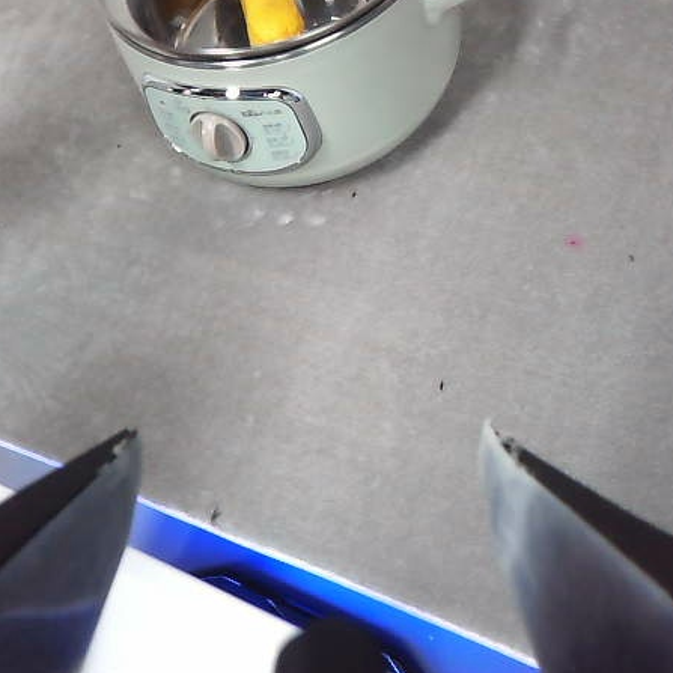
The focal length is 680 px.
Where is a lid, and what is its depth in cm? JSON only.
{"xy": [181, 8], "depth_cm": 53.1}
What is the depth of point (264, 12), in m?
0.485
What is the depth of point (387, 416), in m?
0.425
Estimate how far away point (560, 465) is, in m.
0.391
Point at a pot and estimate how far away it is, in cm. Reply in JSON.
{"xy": [301, 107], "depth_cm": 41.9}
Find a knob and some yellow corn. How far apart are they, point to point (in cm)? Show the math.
Knob: at (222, 137), depth ≈ 43.7 cm
Yellow corn: at (271, 15), depth ≈ 48.4 cm
Difference in the image plane ≈ 10.3 cm
Depth difference = 48.4 - 43.7 = 4.7 cm
Total distance = sqrt(difference in the image plane^2 + depth difference^2) = sqrt(10.3^2 + 4.7^2) = 11.3 cm
